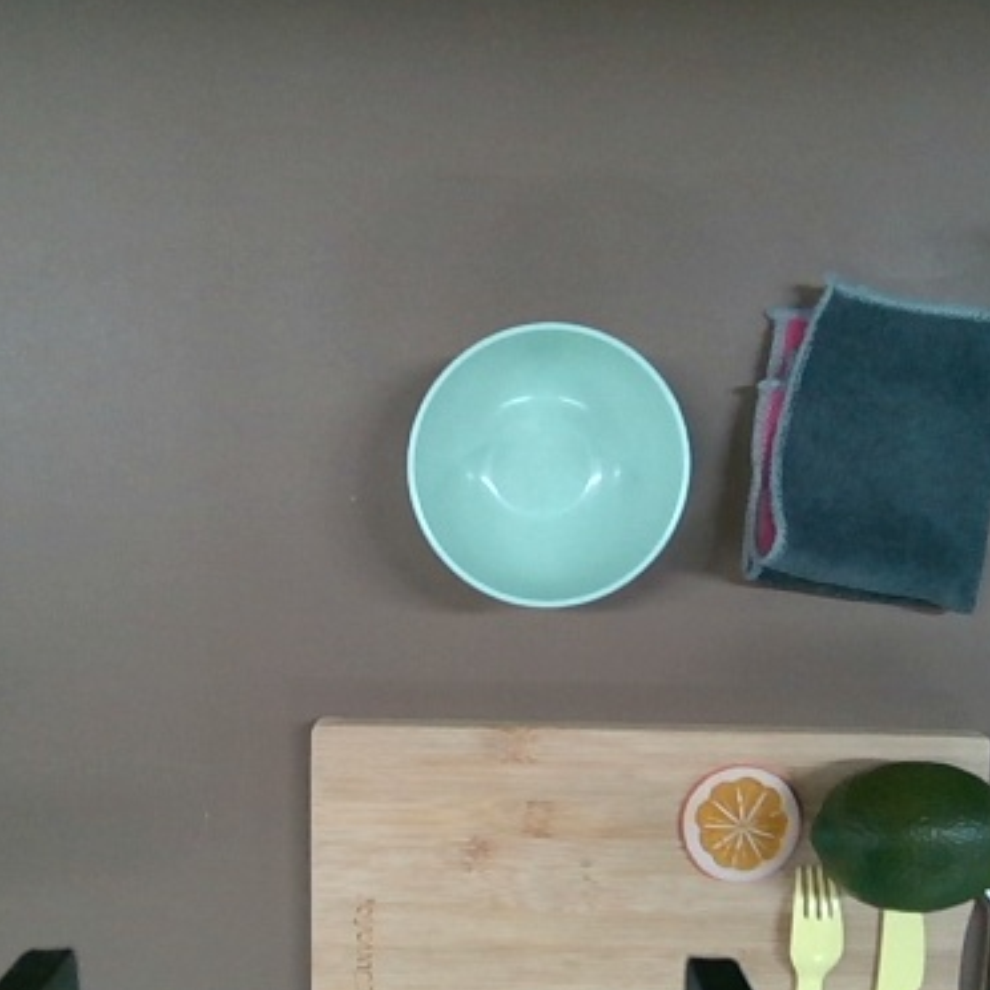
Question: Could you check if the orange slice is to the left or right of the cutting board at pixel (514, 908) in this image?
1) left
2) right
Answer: 2) right

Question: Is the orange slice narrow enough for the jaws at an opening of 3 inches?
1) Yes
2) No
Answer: 1) Yes

